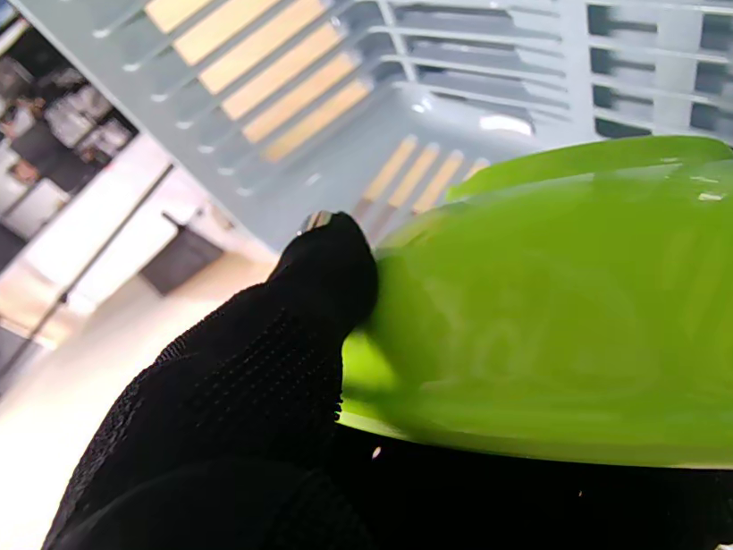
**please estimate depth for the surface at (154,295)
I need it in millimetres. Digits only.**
874

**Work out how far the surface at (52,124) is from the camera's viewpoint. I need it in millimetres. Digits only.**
2936

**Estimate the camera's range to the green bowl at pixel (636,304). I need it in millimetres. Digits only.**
89

